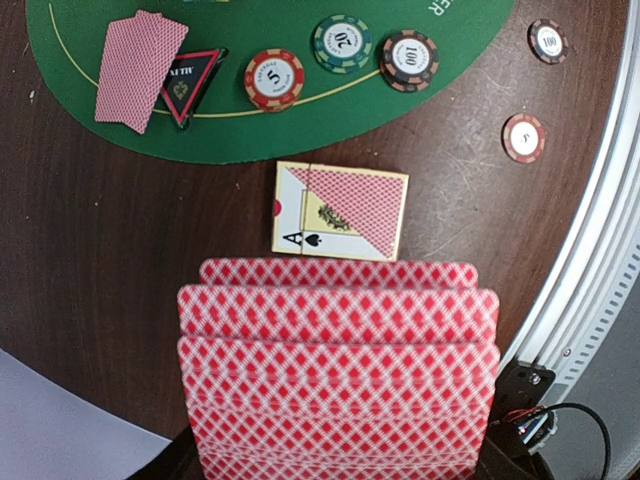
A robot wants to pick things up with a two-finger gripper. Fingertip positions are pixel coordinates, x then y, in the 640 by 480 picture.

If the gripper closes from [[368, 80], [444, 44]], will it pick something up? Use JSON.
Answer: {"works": true}

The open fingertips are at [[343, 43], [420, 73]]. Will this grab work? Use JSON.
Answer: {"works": false, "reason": "finger_hits_object"}

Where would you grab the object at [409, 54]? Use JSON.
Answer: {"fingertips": [[369, 46], [444, 76]]}

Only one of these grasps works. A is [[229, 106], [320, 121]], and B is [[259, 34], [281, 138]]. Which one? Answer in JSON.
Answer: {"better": "B", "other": "slips"}

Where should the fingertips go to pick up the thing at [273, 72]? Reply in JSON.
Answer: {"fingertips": [[245, 115], [310, 52]]}

